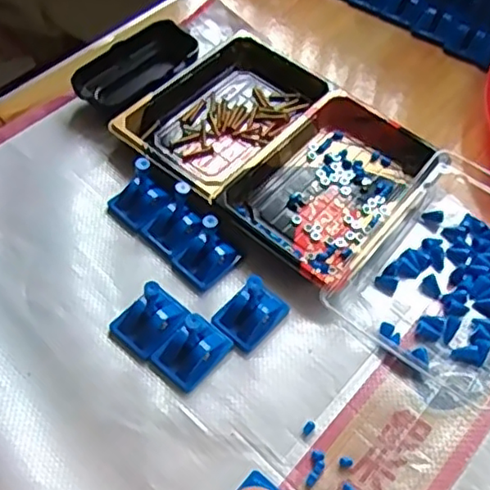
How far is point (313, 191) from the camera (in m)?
0.459
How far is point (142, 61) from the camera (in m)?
0.519
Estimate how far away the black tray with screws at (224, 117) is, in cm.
50.9
